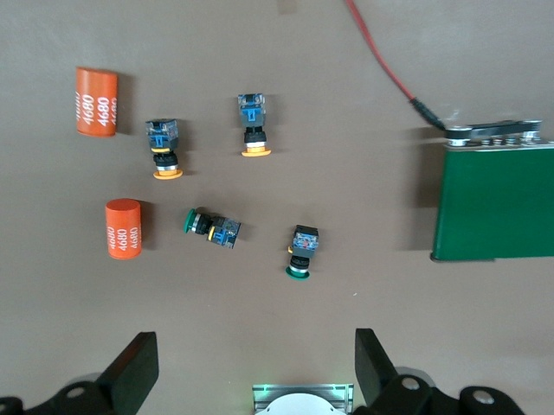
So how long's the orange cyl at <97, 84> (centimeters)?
Roughly 8.1 centimeters.
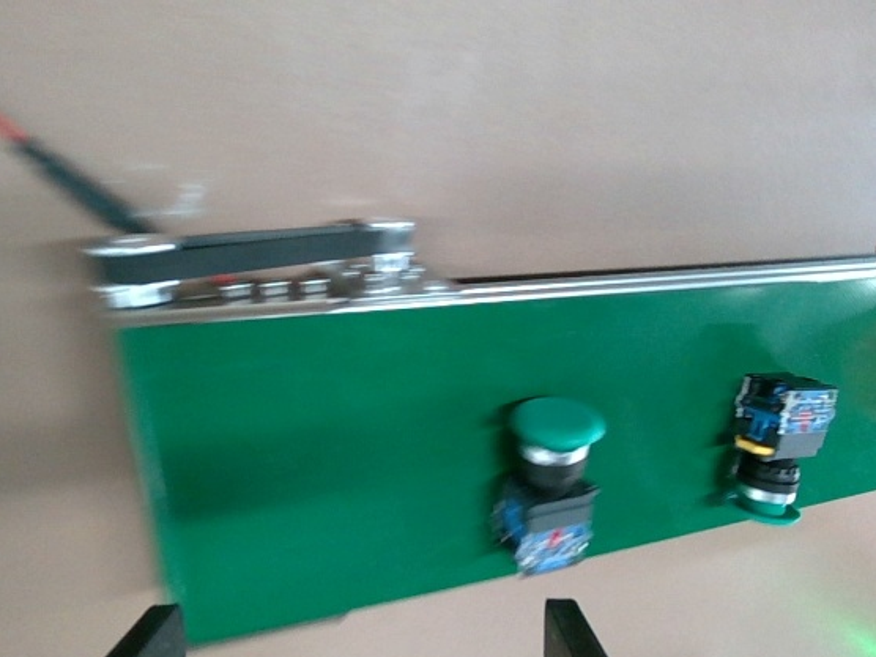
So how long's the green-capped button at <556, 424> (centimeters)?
Roughly 4.5 centimeters.
